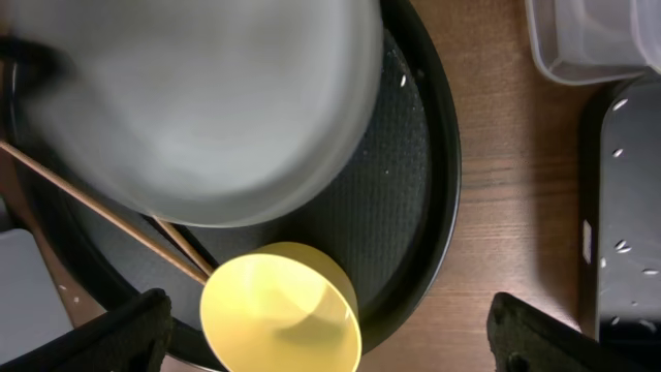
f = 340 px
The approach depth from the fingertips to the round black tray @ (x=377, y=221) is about 13.7 cm.
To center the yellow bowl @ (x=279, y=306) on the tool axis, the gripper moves 4.0 cm to the left and 13.2 cm down.
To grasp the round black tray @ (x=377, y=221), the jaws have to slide right.
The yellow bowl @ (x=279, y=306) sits 19.4 cm from the gripper's fingertips.
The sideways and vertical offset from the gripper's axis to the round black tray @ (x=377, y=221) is 3.5 cm to the right and 5.3 cm down.
